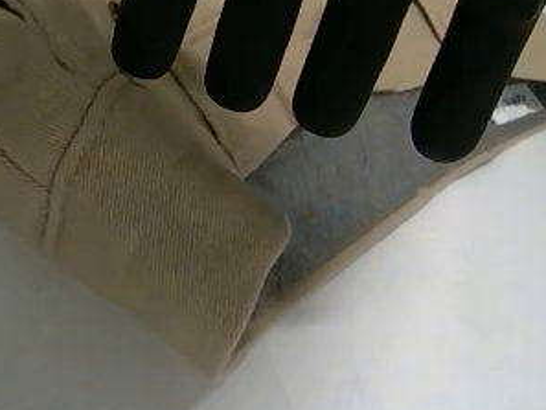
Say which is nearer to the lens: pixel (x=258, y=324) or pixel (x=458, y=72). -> Pixel (x=458, y=72).
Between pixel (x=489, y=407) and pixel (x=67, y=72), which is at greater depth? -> Pixel (x=489, y=407).
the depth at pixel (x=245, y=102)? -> Roughly 16.1 cm.
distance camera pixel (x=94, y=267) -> Roughly 14.4 cm.
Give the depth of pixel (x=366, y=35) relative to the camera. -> Roughly 15.0 cm.
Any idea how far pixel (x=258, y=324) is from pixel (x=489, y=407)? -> Roughly 8.4 cm.
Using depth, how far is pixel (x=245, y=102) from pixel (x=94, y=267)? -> Roughly 4.9 cm.
